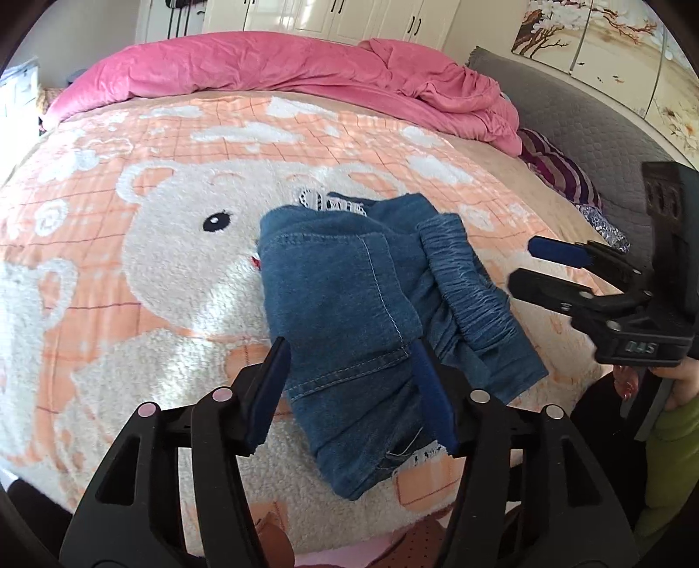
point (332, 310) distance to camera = 5.7 inches
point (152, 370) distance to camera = 4.9 inches
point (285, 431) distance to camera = 5.0 inches
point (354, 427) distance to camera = 4.3 inches
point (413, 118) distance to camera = 27.6 inches
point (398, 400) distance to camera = 4.7 inches
